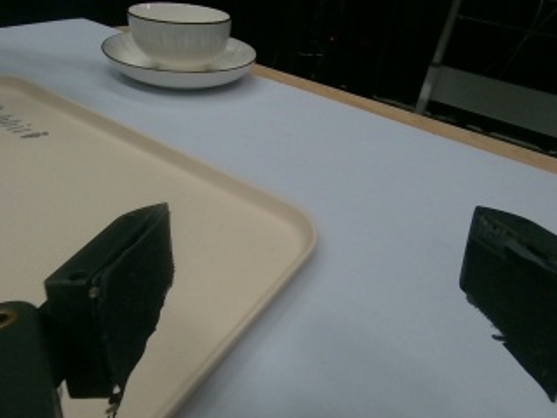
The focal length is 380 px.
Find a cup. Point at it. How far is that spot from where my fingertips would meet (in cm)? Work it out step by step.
Where the fingertips would meet: at (309, 230), depth ≈ 11.2 cm
Cup: at (178, 30), depth ≈ 38.9 cm
Forward = object depth − fingertip depth = 38.9 − 11.2 = 27.7 cm
Right of the fingertips ≈ -11.3 cm
Down from the fingertips ≈ -19.0 cm
Total distance = √(forward² + right² + down²) = √(27.7² + (-11.3)² + (-19.0)²) = 35.4 cm
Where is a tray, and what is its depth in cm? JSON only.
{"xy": [30, 169], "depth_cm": 27.5}
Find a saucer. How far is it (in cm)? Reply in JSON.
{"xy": [214, 75], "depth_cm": 40.7}
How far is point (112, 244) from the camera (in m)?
0.074
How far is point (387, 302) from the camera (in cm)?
21.7
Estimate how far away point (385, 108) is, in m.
0.512
